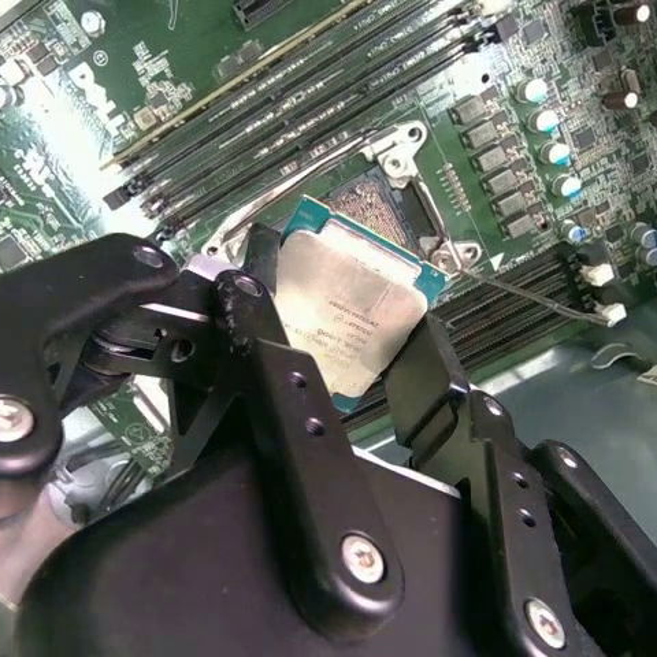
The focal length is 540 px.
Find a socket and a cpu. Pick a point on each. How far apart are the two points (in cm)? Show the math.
Socket: at (382, 205), depth ~ 22.2 cm
Cpu: at (355, 322), depth ~ 14.6 cm
Offset in the image plane ~ 5.2 cm
Depth offset = 22.2 - 14.6 = 7.6 cm
Total distance = sqrt(offset in the image plane**2 + depth offset**2) = sqrt(5.2**2 + 7.6**2) = 9.2 cm
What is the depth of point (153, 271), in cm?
10.1
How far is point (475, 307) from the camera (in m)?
0.25
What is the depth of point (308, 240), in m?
0.14
